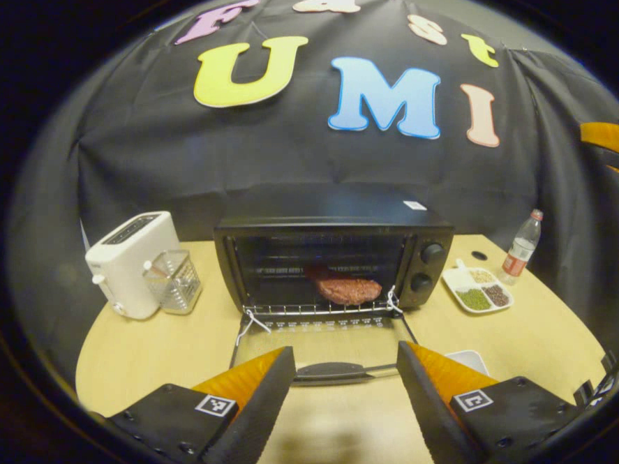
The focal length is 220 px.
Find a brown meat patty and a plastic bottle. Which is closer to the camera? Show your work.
Brown meat patty: pixel (346, 289), depth ≈ 33.6 cm
Plastic bottle: pixel (525, 241), depth ≈ 38.8 cm
Depths: 33.6 < 38.8
Closer to the camera: brown meat patty
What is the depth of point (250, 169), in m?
0.541
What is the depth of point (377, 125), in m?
0.546
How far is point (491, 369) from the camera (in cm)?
25.8
